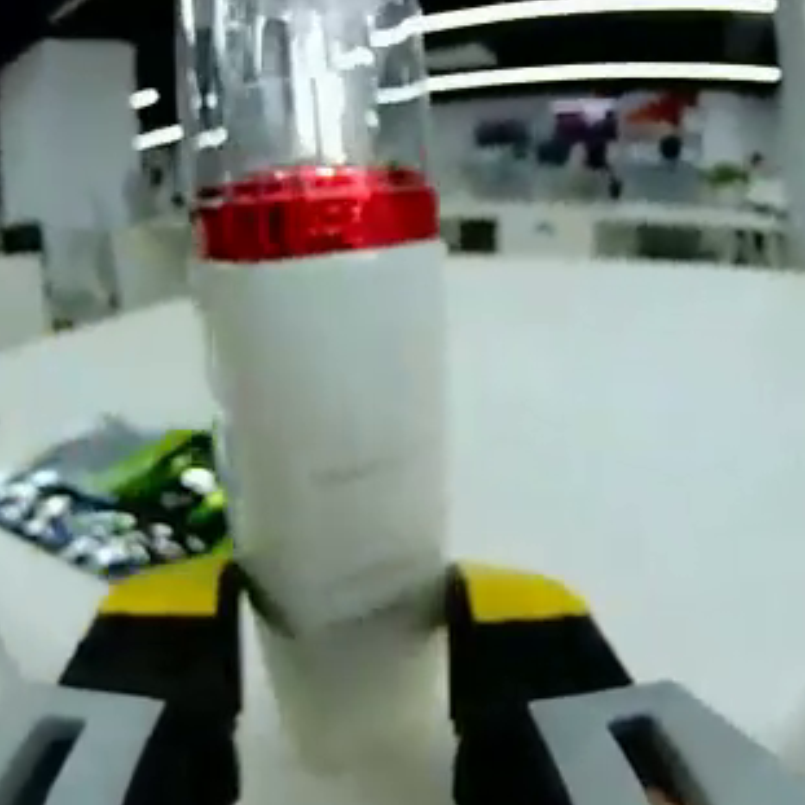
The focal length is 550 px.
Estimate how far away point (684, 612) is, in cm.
13.3
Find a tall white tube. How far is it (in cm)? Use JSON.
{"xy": [301, 99], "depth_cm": 7.0}
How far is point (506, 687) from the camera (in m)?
0.06
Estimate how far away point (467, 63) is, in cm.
442.6
